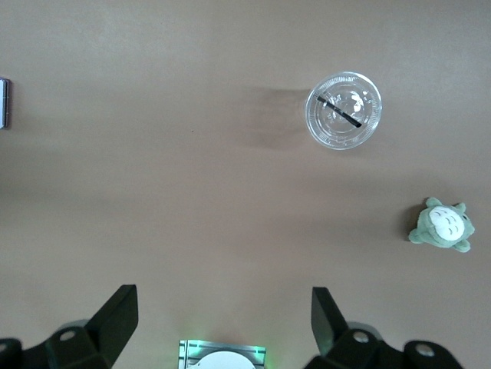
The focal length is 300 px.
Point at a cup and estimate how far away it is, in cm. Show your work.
Location: (344, 111)
Edge pixels: (310, 132), (378, 90)
Apparent span = √((378 − 310)² + (132 − 90)²) = 80 px
True span ≈ 9.9 cm
Depth = focal length × true span ÷ apparent span = 300 × 9.9 ÷ 80 = 37.1 cm
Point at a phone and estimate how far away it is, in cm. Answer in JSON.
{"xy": [4, 103], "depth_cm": 50.4}
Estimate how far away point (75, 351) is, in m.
0.098
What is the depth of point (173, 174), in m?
0.549
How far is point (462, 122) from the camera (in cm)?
52.1
